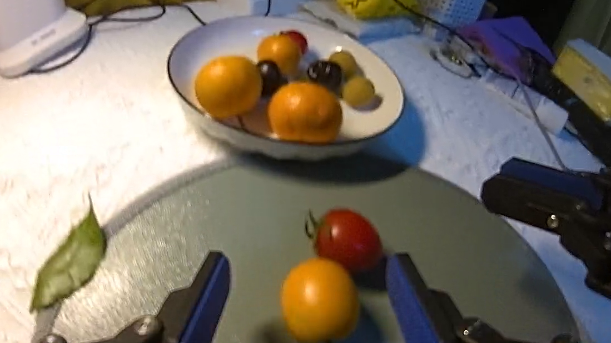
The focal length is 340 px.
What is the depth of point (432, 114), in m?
0.295
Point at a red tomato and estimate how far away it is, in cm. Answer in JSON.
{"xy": [348, 240], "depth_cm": 15.3}
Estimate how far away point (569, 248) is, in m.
0.104
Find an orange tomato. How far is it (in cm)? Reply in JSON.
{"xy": [319, 301], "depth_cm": 12.5}
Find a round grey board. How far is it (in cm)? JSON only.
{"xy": [447, 217], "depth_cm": 20.8}
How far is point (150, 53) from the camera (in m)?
0.271
